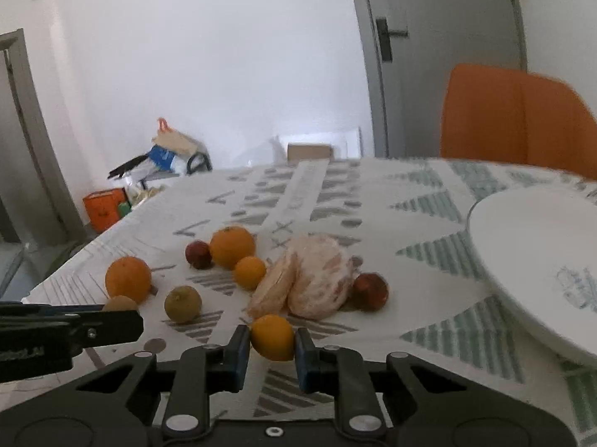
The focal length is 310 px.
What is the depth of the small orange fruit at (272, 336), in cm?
13.8
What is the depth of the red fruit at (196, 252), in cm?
27.8
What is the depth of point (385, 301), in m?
0.191
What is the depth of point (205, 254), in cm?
27.1
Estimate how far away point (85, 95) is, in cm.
184.6
